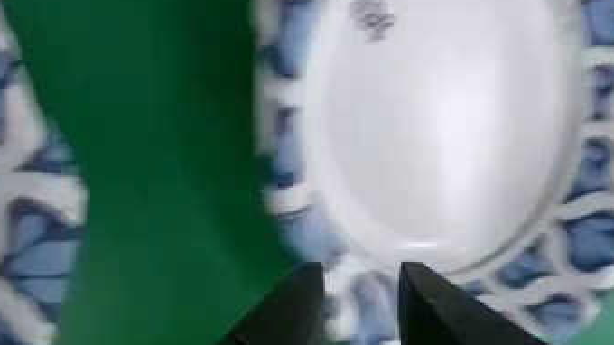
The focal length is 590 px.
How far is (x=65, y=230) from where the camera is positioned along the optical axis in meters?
0.12

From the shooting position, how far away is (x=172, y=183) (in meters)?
0.18

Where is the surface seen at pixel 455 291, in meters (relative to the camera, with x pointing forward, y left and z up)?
(0.089, -0.023, -0.018)

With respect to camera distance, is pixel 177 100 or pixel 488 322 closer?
pixel 488 322

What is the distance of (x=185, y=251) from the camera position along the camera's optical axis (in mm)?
183

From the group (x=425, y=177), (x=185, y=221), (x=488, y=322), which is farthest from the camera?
(x=425, y=177)

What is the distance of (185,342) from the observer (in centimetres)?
18.6

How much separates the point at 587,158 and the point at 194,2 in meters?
0.16

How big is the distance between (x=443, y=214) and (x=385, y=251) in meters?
0.03

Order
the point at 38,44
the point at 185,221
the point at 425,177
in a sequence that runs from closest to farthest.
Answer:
the point at 38,44, the point at 185,221, the point at 425,177

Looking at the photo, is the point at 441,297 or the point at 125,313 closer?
the point at 441,297

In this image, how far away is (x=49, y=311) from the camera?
12.6cm

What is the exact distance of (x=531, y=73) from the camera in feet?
0.75

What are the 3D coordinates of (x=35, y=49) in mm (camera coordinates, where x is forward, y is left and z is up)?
(158, 72, 32)

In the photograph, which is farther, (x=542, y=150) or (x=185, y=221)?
(x=542, y=150)

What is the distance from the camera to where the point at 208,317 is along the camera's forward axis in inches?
7.41

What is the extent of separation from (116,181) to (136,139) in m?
0.01

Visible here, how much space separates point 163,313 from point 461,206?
0.12m

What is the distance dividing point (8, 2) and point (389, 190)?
0.13m

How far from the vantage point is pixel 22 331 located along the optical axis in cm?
12.6

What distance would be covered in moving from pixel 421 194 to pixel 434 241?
0.063ft

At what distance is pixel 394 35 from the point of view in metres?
0.20

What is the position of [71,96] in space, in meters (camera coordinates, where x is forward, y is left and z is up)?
(0.163, 0.064, 0.021)
